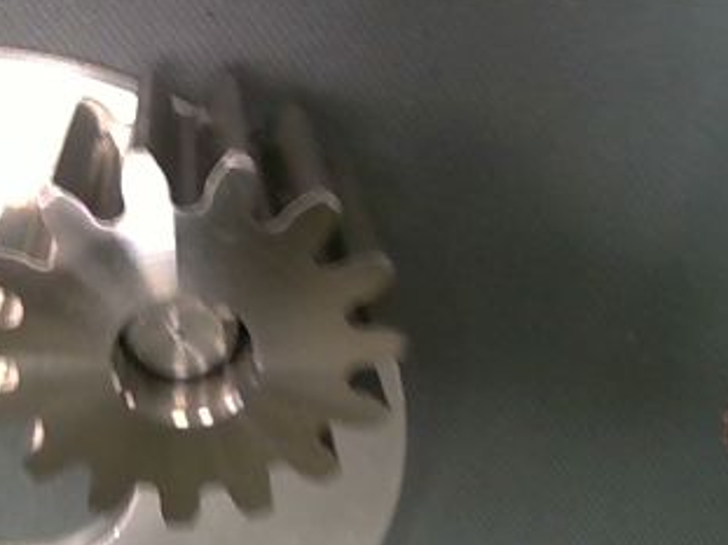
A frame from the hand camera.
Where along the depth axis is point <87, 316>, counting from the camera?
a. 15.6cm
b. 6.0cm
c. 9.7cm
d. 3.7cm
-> c
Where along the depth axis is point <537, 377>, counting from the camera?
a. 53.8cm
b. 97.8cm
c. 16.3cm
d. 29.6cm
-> c
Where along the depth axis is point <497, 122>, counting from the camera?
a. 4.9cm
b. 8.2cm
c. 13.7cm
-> c
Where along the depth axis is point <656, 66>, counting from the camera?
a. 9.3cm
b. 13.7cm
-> b
